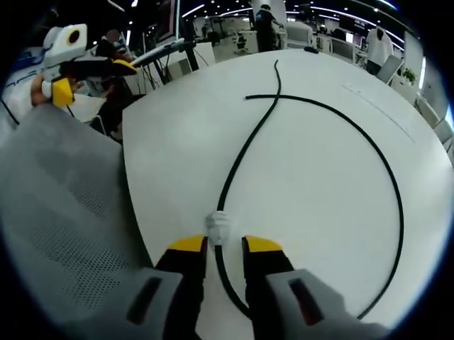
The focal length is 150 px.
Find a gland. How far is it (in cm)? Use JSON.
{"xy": [218, 227], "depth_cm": 13.6}
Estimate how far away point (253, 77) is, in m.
0.345
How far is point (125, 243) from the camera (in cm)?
15.4
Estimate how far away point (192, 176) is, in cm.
18.4
